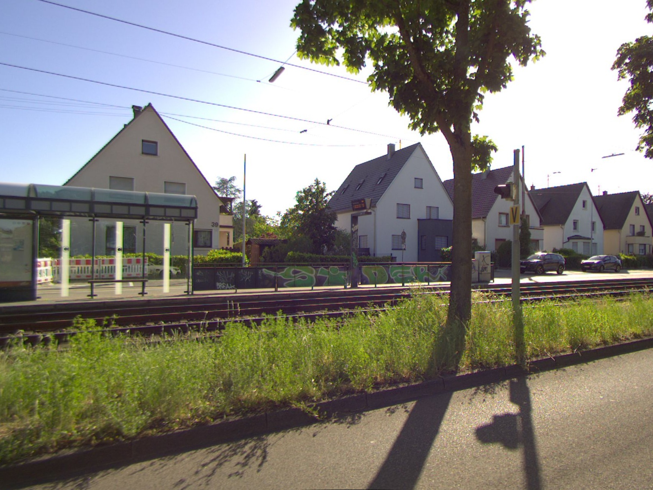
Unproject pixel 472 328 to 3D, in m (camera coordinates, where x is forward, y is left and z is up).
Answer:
(5.58, -2.08, -1.13)

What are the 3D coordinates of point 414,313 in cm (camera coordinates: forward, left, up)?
(664, -149, -111)

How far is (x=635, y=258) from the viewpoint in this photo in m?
44.7

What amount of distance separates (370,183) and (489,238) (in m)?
14.6

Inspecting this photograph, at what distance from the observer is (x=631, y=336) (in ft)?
20.7

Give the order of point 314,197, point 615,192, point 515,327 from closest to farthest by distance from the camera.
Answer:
point 515,327, point 314,197, point 615,192

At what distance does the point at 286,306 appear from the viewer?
1064 cm

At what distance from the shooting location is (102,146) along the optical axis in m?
26.5

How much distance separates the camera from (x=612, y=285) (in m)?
17.7

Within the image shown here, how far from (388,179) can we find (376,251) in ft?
21.1

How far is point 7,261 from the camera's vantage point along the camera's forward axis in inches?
441

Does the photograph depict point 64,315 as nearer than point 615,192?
Yes

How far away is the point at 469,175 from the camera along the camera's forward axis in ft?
20.7

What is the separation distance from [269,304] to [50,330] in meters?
5.21

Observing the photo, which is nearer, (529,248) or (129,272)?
(129,272)

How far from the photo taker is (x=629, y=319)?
711 centimetres

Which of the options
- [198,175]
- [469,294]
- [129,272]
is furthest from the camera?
[198,175]

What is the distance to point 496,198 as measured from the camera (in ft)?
141

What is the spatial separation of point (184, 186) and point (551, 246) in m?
38.1

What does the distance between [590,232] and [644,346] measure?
5422cm

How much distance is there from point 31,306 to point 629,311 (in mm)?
13140

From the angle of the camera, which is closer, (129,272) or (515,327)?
(515,327)

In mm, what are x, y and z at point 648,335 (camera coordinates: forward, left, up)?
(6482, -5492, -1488)
